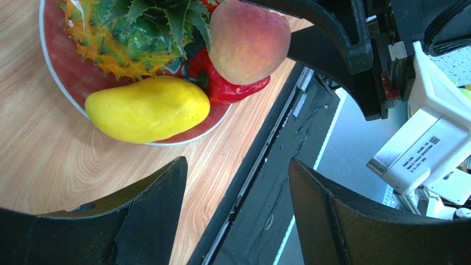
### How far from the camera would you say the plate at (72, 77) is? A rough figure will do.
22 centimetres.

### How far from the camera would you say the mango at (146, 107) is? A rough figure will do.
21 centimetres.

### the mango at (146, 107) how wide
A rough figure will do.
6 centimetres.

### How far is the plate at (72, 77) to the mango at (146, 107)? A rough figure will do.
8 centimetres.

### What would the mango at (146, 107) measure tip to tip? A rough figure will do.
11 centimetres.

